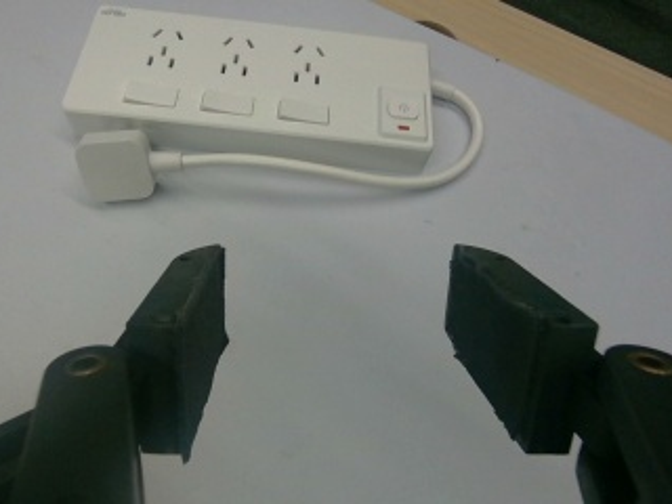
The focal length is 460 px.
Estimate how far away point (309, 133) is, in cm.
25.8
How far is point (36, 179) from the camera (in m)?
0.26
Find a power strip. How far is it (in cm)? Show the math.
Pixel: (219, 85)
Endpoints: (64, 102), (431, 102)
Apparent size = 431 - 64 = 367 px
Physical size ~ 21.3 cm
Distance = focal length * physical size / apparent size = 460 * 21.3 / 367 = 26.7 cm
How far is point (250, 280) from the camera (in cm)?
24.4
